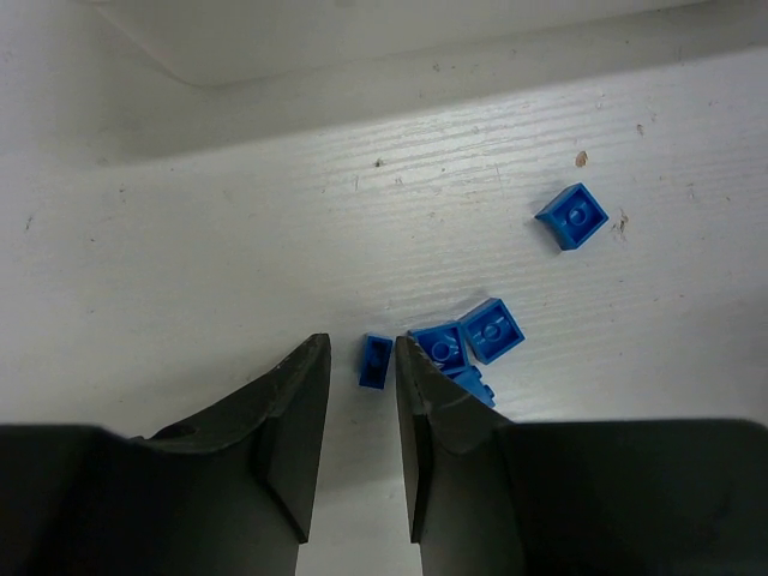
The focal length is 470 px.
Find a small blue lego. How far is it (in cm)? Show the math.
Position in the image: (377, 360)
Edges: (369, 387), (379, 336)
Apparent size = sqrt((379 - 369)^2 + (387 - 336)^2) = 52 px
True size: about 1.7 cm
Depth = focal length * true size / apparent size = 470 * 1.7 / 52 = 15.4 cm
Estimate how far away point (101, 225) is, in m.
0.144
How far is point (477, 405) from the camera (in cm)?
9.0
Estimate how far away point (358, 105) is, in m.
0.152
